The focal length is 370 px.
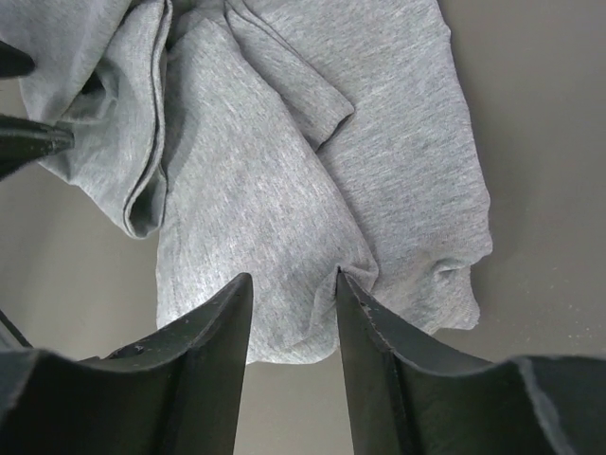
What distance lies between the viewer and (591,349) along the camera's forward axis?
0.510 ft

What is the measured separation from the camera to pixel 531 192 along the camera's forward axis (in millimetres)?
159

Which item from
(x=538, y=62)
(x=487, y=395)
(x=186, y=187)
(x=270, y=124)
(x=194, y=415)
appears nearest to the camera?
(x=487, y=395)

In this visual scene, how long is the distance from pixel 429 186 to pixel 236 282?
86 millimetres

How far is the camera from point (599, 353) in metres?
0.15

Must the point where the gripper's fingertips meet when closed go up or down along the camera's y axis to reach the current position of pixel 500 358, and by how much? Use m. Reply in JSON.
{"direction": "down", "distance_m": 0.039}

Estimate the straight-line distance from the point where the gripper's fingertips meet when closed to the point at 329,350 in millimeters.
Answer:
38

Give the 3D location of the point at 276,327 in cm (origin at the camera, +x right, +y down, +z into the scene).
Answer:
(-1.2, 4.2, 16.0)

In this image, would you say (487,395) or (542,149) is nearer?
(487,395)

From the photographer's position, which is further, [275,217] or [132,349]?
[275,217]

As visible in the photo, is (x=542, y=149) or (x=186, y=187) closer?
(x=542, y=149)

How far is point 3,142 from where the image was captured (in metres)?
0.18

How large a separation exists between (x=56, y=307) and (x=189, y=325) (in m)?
0.28

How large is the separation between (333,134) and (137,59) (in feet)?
0.34

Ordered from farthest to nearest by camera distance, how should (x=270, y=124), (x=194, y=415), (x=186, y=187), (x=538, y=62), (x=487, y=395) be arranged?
(x=186, y=187), (x=270, y=124), (x=538, y=62), (x=194, y=415), (x=487, y=395)

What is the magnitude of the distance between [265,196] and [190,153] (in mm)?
66

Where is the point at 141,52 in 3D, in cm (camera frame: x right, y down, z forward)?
(-7.9, -8.7, 18.0)

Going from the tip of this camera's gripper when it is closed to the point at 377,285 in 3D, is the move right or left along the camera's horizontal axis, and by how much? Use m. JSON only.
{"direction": "right", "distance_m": 0.036}

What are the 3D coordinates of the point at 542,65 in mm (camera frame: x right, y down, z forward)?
(100, -69, 153)

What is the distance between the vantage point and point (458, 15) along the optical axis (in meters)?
0.16

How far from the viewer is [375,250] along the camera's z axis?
0.16m

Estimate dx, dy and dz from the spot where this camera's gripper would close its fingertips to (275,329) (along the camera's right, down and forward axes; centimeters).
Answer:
(-0.8, 2.2, 1.1)

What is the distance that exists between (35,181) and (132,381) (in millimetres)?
325

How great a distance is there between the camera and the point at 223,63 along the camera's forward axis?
19.3 centimetres

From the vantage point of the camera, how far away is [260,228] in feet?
0.58

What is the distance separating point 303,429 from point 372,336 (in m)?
0.16

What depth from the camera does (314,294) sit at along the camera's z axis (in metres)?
0.16
